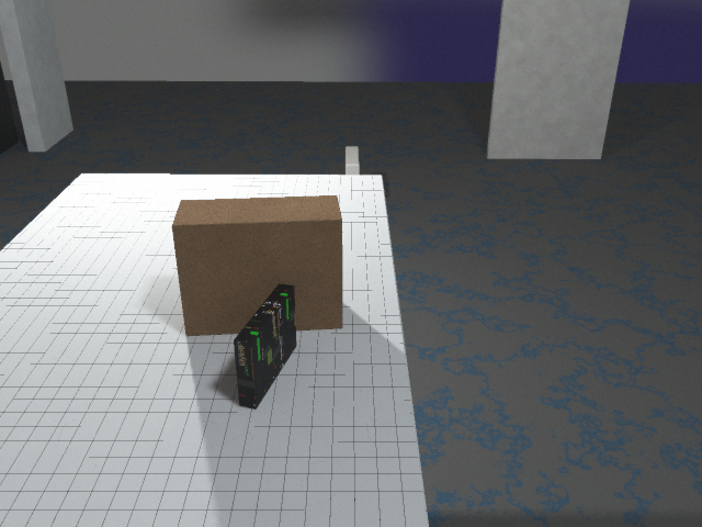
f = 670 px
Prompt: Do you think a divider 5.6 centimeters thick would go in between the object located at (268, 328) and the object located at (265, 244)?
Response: no

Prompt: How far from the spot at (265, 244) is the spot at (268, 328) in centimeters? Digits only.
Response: 11.5

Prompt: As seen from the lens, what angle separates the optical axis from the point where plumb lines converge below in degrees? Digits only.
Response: 63

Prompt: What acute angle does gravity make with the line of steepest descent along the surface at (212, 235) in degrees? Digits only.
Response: 0

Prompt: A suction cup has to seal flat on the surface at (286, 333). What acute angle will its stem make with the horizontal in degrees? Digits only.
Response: 0

